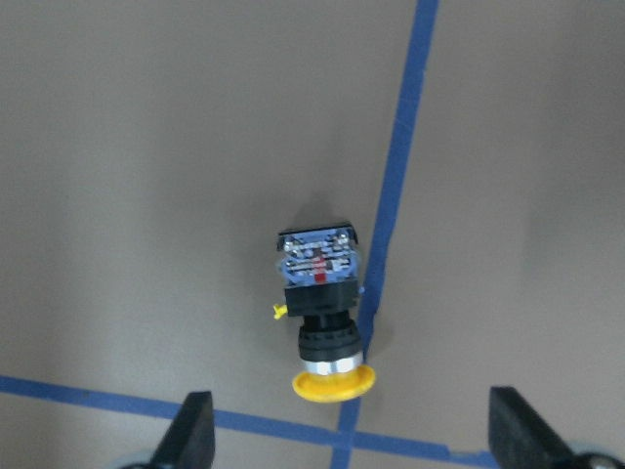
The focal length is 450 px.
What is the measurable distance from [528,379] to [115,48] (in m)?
0.256

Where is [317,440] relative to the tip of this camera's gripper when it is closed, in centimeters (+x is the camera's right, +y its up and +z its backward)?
(-1.0, -4.8, -7.5)

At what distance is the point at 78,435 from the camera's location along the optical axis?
241mm

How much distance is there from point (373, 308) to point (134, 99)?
0.153 metres

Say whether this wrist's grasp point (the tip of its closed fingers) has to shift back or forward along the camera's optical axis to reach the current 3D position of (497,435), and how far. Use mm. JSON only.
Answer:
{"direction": "back", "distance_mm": 21}

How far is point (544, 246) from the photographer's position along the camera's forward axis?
21.6 cm

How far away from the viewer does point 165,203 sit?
0.727 ft

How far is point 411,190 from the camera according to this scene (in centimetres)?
21.5

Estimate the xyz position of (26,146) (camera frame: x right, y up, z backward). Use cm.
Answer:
(-14.0, 4.4, -22.0)

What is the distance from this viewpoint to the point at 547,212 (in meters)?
0.214

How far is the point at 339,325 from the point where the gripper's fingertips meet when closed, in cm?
4.4

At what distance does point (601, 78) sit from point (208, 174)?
0.612 feet

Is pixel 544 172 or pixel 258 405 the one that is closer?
pixel 544 172

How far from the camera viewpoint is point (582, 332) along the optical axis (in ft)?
0.726

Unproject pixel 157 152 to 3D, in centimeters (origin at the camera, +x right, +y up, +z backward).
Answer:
(-7.5, 4.0, -21.8)

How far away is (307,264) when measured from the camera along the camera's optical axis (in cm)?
19.3

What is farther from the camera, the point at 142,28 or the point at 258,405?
the point at 258,405

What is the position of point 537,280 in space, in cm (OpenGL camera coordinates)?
(10.8, -2.2, -21.8)

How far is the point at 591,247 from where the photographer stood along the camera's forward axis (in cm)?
21.5

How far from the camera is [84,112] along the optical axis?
0.217 meters

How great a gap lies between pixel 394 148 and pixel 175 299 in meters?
0.131

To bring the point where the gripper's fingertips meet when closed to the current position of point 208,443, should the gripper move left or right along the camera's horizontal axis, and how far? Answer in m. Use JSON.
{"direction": "left", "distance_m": 0.045}

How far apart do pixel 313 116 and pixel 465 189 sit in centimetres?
7.9

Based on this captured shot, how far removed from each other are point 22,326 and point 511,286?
24.7cm

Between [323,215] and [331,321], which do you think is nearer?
[331,321]
